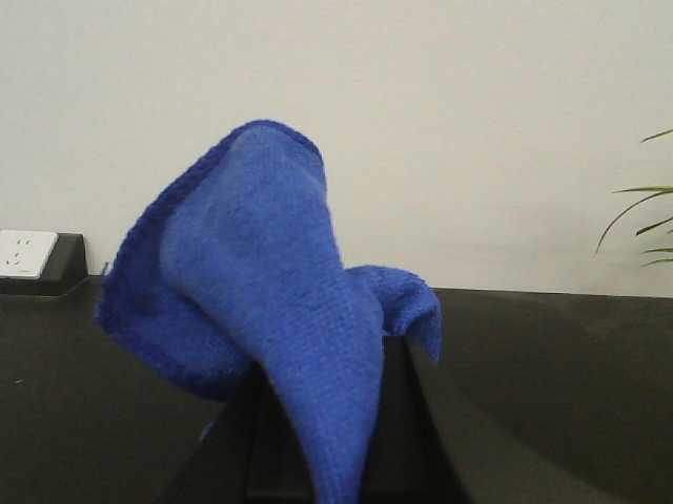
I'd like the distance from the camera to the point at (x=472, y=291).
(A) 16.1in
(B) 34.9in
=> (B)
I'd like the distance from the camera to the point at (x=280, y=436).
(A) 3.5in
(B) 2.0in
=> (A)
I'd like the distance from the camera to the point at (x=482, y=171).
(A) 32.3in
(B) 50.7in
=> (A)
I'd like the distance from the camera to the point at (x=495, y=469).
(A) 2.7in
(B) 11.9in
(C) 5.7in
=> (A)
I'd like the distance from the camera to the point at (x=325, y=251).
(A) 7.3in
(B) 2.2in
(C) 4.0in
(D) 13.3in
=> (C)
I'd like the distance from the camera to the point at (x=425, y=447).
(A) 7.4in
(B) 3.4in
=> (B)
